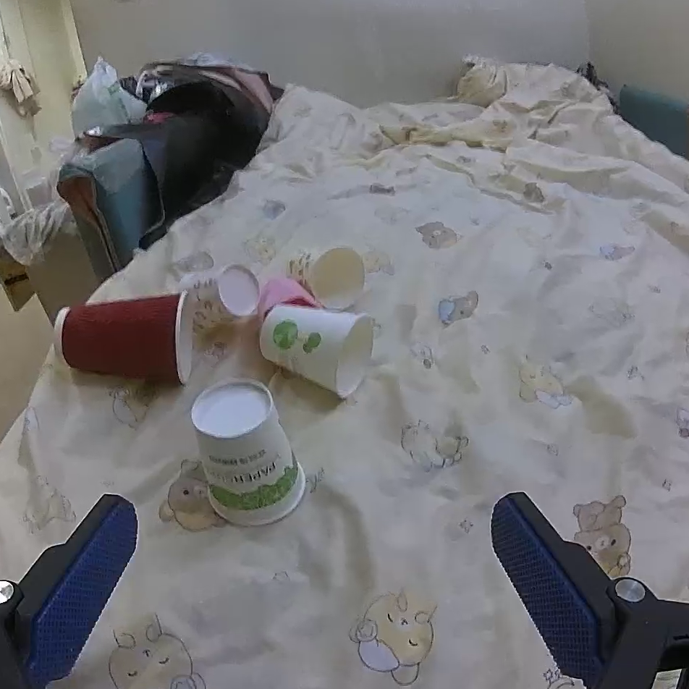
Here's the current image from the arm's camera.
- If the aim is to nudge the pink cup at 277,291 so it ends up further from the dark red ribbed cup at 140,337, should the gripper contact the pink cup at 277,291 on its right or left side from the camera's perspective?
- left
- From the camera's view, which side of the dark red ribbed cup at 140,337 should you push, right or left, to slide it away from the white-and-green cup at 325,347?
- right
